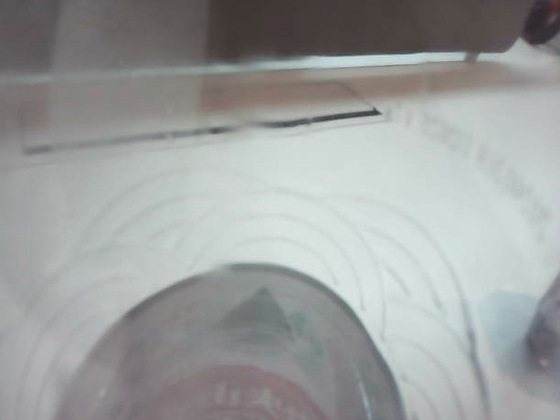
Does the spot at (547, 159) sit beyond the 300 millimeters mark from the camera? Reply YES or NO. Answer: YES
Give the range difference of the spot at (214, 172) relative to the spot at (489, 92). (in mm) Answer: -270
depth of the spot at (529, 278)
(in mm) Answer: 306
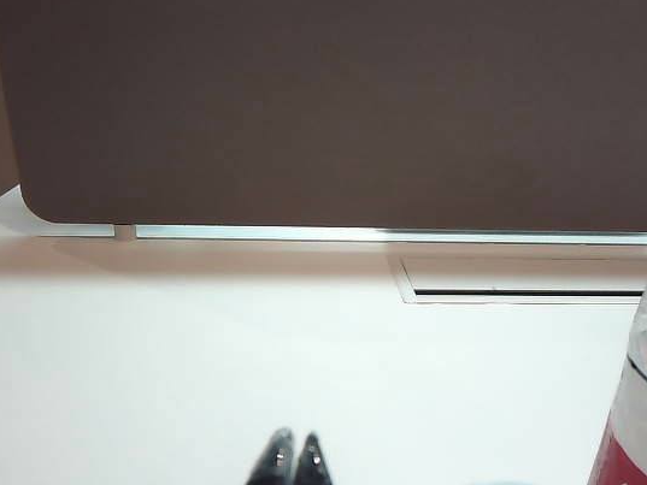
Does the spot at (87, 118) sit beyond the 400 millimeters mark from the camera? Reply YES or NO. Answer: YES
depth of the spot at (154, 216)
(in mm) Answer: 639
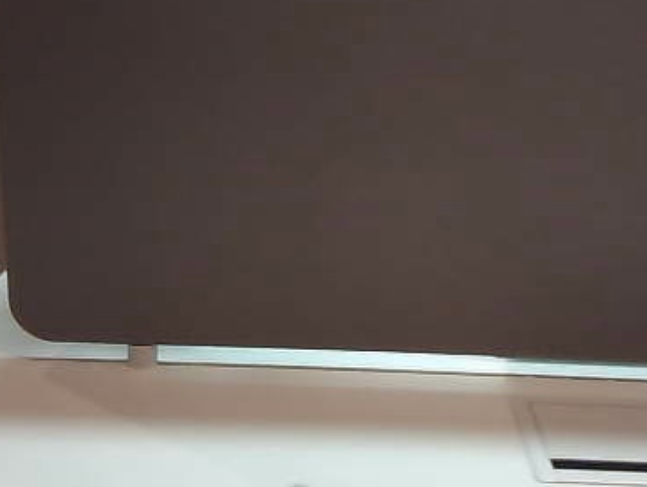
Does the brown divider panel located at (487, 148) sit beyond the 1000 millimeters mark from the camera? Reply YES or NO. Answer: NO
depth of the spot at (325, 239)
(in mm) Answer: 644
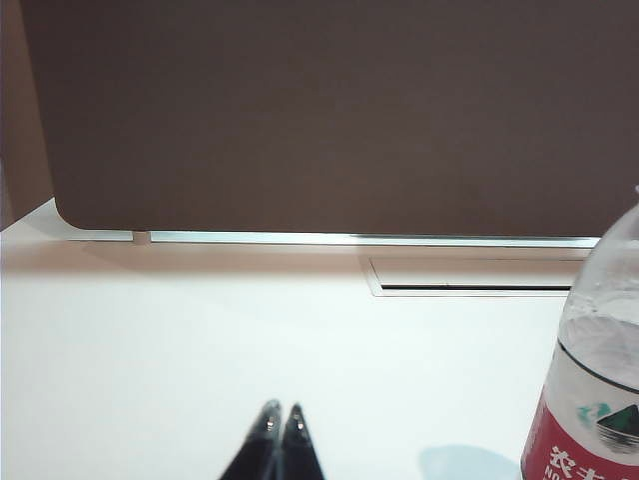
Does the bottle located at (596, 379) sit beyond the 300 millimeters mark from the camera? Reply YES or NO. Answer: NO
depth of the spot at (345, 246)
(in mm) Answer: 669
